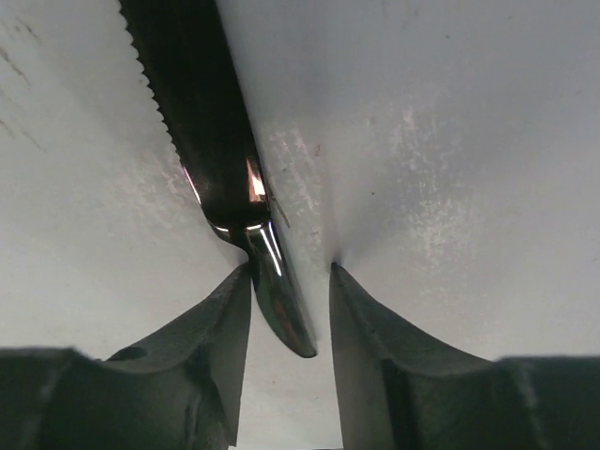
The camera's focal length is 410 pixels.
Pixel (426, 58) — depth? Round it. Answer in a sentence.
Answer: In this image, the depth of pixel (426, 58) is roughly 9 cm.
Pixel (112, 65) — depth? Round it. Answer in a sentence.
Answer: In this image, the depth of pixel (112, 65) is roughly 9 cm.
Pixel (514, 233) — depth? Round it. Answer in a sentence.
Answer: In this image, the depth of pixel (514, 233) is roughly 14 cm.
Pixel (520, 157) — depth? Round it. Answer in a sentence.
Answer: In this image, the depth of pixel (520, 157) is roughly 11 cm.
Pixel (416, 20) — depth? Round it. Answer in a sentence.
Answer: In this image, the depth of pixel (416, 20) is roughly 8 cm.
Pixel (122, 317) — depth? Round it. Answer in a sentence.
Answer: In this image, the depth of pixel (122, 317) is roughly 18 cm.
